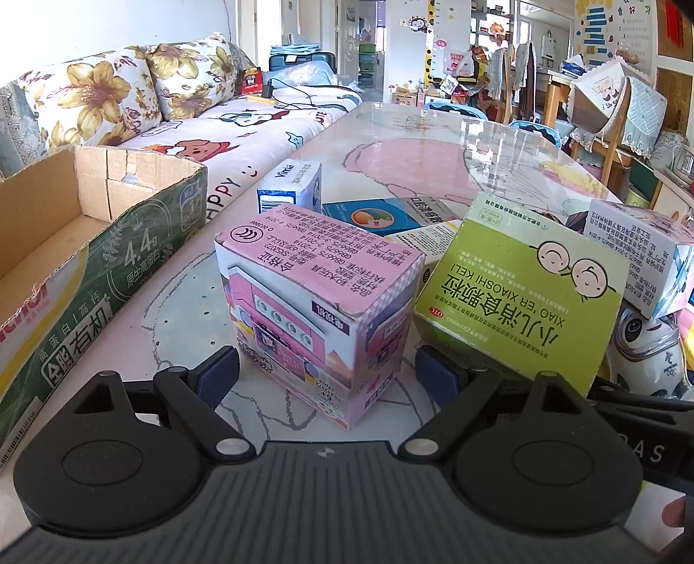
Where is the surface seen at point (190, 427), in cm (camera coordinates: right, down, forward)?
(-3.3, 3.6, 6.6)

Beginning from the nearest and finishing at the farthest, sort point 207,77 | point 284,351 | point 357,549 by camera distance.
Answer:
point 357,549, point 284,351, point 207,77

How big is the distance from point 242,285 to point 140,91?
1149mm

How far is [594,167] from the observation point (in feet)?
4.60

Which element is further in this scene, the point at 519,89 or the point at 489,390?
the point at 519,89

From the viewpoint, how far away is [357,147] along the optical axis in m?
0.47

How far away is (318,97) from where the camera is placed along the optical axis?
4.298 ft

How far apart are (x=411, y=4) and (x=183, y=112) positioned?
332.7cm

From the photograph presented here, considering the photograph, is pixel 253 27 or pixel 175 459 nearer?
pixel 175 459

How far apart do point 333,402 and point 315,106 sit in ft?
4.13

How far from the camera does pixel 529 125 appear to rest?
2.660 feet

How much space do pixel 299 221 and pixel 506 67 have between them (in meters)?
2.50

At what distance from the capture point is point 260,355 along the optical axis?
0.15m

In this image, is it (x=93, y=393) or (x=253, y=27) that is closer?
(x=93, y=393)

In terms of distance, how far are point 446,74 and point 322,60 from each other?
7.807ft

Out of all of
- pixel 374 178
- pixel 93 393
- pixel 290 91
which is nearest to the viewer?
pixel 93 393

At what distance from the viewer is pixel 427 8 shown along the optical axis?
263.0 centimetres

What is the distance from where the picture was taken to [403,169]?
40.0cm

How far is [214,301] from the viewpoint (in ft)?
0.67

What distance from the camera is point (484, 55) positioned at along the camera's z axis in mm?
2755

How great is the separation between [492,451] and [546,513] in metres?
0.02

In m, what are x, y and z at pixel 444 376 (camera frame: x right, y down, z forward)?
(0.041, 0.035, 0.106)

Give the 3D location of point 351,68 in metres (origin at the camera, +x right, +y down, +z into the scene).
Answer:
(0.301, -2.737, 3.600)
